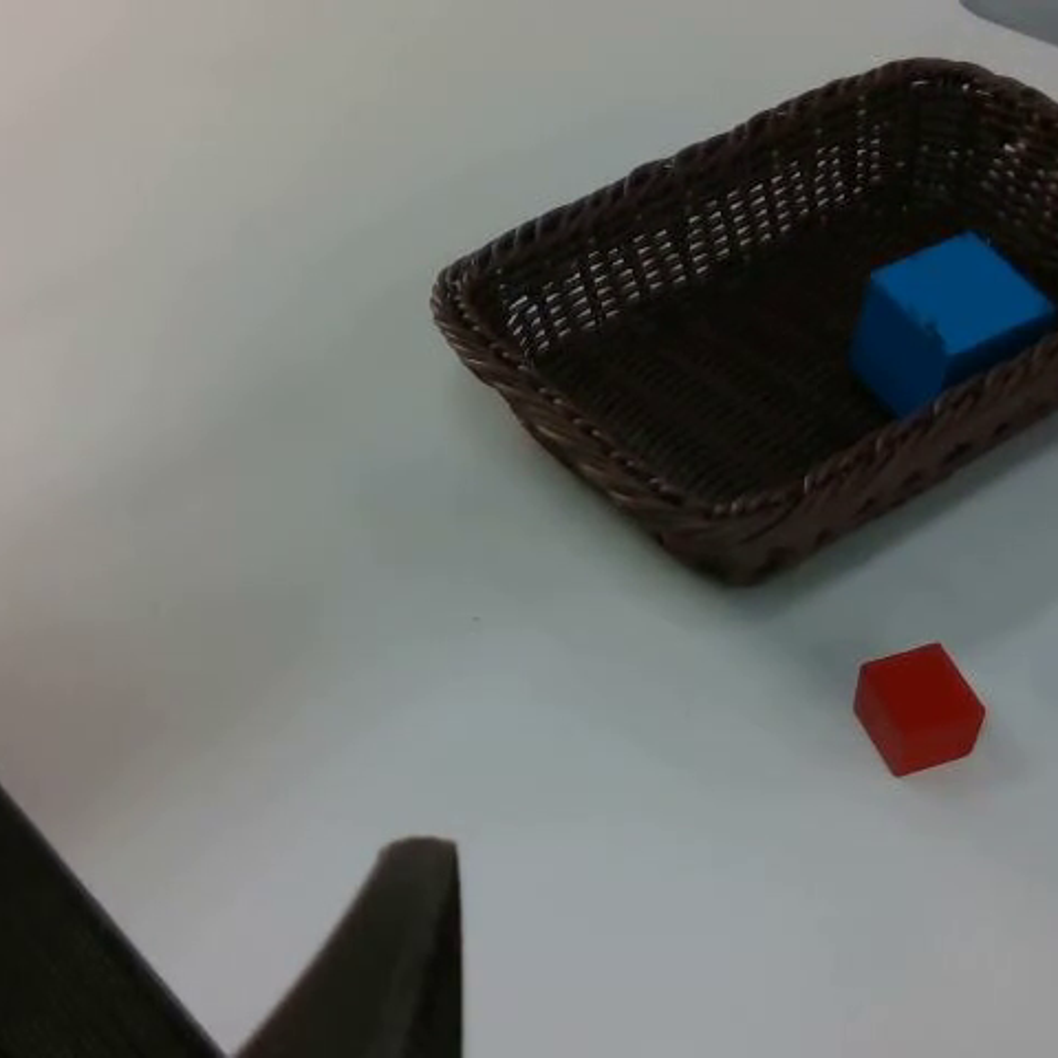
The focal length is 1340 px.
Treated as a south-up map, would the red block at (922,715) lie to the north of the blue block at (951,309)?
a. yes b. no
a. yes
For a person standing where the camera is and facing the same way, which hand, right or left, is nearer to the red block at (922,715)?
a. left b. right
b. right
